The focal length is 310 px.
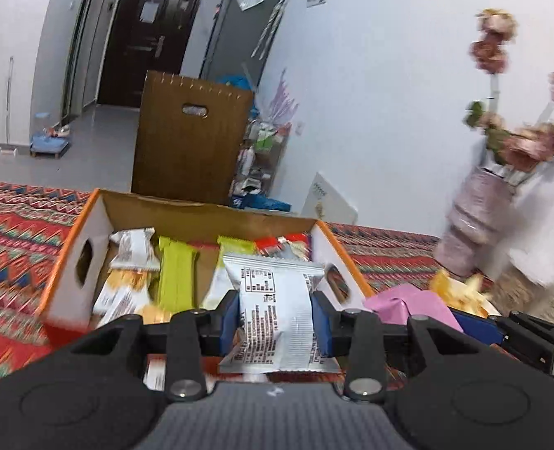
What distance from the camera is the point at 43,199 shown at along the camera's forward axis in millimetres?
387

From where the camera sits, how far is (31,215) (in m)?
0.346

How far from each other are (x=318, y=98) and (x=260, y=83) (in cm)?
124.9

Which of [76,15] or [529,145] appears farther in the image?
[76,15]

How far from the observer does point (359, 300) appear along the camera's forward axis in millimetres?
336

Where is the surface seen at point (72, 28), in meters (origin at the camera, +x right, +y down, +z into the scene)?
(-1.965, -1.882, 2.016)

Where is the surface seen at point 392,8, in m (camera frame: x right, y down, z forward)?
(0.494, -0.924, 1.008)

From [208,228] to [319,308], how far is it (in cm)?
31.3

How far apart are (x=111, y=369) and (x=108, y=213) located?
356 mm

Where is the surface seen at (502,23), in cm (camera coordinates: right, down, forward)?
(37.2, -33.0, 31.9)

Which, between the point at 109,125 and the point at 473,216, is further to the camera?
the point at 109,125

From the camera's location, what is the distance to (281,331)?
0.427 feet

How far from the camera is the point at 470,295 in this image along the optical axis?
442mm

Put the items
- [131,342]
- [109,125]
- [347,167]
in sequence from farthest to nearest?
[109,125] > [347,167] > [131,342]

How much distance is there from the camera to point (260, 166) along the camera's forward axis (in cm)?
201.5

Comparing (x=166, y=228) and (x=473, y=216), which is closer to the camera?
(x=166, y=228)

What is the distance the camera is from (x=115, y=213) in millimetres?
365

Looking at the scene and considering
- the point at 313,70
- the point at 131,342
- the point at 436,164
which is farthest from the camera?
the point at 313,70

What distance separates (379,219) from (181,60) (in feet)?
12.722

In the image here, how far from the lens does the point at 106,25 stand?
9.824 feet

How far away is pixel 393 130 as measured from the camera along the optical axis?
102.8 centimetres

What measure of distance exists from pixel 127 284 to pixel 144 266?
0.121ft

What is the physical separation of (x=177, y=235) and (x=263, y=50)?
8.591 ft
